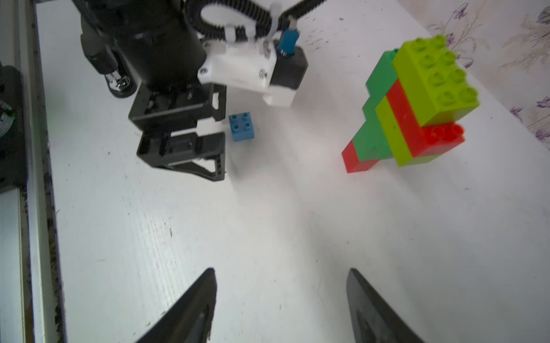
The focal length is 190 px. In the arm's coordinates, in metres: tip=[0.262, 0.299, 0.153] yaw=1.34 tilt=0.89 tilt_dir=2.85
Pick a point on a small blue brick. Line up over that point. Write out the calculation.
Small blue brick: at (241, 126)
Spot straight below the gripper: (268, 271)
Gap right in the image ≈ -0.045 m
Gap up in the image ≈ 0.178 m
Image right, in the arm's axes = (cos(yaw), sin(yaw)) = (cos(1.34), sin(1.34)) = (0.229, 0.973)
Image up, in the arm's axes = (-sin(yaw), cos(yaw)) = (-0.973, 0.229)
Move = gap right · image right + gap up · image up = -0.045 · (0.229, 0.973) + 0.178 · (-0.973, 0.229) = (-0.183, -0.003) m
Goal = tip + move = (0.262, 0.299) + (-0.183, -0.003) = (0.079, 0.296) m
Length of the move = √((-0.183)² + (-0.003)²) = 0.183 m
Lined up to begin with (within 0.02 m)? 0.183 ≥ 0.02, so no
